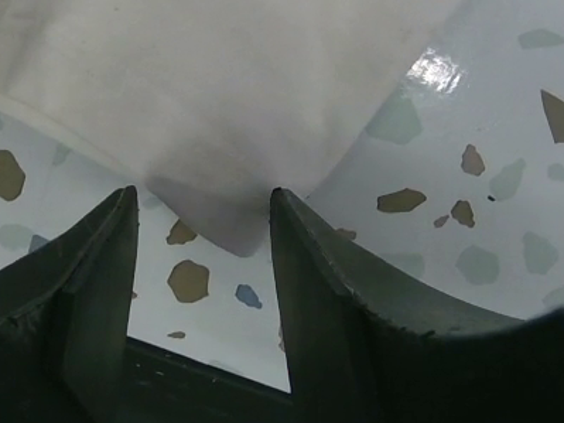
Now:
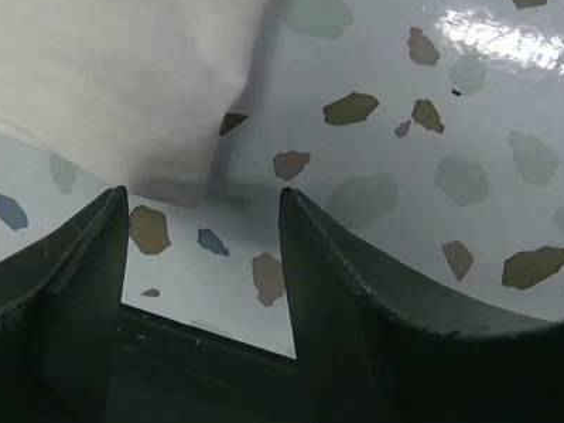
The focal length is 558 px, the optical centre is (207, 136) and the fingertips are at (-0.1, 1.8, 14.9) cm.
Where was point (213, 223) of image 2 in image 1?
[253, 280]
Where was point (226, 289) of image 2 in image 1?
[251, 336]
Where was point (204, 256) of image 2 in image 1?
[237, 308]
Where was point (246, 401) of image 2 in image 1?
out of view
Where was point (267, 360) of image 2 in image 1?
[278, 397]
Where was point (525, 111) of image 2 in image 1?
[540, 218]
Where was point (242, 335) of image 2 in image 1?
[257, 376]
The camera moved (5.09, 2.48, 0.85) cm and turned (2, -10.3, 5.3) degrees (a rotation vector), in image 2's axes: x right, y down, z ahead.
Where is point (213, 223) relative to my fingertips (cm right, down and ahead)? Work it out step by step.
In image 1: (253, 280)
Lens distortion: small
Corrected for the turn = (253, 280) rotated by (-2, 10.3, -5.3) degrees = (372, 296)
Parallax in x = 372 − 213 = 159 px
Pixels from centre = 372 − 207 = 165 px
Depth = (focal length × move right − pixels from centre × move ahead) ÷ parallax = (558 × 5.09 − 165 × 0.85) ÷ 159 = (2840.22 − 140.25) ÷ 159 = 2699.97 ÷ 159 = 17.0 cm
Right of the camera = (x − centre x) × depth ÷ focal length = (213 − 207) × 17.0 ÷ 558 = 0.2 cm
Down from the camera = (y − centre y) × depth ÷ focal length = (223 − 136) × 17.0 ÷ 558 = 2.7 cm
Offset = (right, down, depth) − fingertips = (0.2, 2.7, 17.0) − (-0.1, 1.8, 14.9) = (0.3, 0.9, 2.1) cm
Is that point where the fingertips would close? no
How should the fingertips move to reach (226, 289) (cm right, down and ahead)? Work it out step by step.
In image 1: (251, 336)
Lens distortion: small
Corrected for the turn = (251, 336) rotated by (-2, 10.3, -5.3) degrees = (376, 356)
Parallax in x = 376 − 226 = 150 px
Pixels from centre = 376 − 207 = 169 px
Depth = (focal length × move right − pixels from centre × move ahead) ÷ parallax = (558 × 5.09 − 169 × 0.85) ÷ 150 = (2840.22 − 143.65) ÷ 150 = 2696.57 ÷ 150 = 18.0 cm
Right of the camera = (x − centre x) × depth ÷ focal length = (226 − 207) × 18.0 ÷ 558 = 0.6 cm
Down from the camera = (y − centre y) × depth ÷ focal length = (289 − 136) × 18.0 ÷ 558 = 4.9 cm
Offset = (right, down, depth) − fingertips = (0.6, 4.9, 18.0) − (-0.1, 1.8, 14.9) = (0.7, 3.1, 3.1) cm
Is that point where the fingertips would close? no
